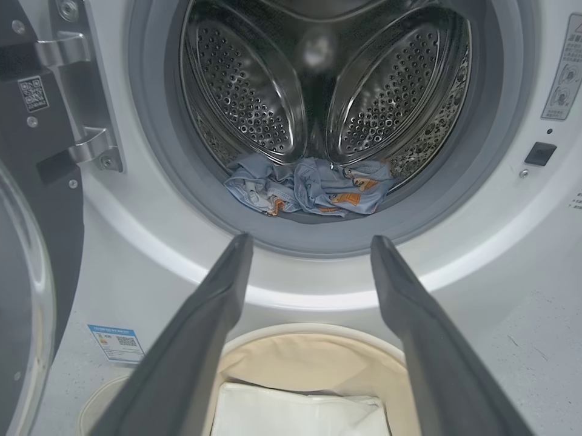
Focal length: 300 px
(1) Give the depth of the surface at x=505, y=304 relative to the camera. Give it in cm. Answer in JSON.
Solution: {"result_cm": 37.8}
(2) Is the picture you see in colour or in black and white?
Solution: In colour
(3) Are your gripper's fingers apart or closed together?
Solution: Open, fingers apart
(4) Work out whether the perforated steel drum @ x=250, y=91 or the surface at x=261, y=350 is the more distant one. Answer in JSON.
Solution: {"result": "perforated steel drum @ x=250, y=91"}
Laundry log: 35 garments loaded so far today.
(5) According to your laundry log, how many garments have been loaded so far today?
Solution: 35 garments
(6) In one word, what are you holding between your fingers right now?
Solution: Nothing
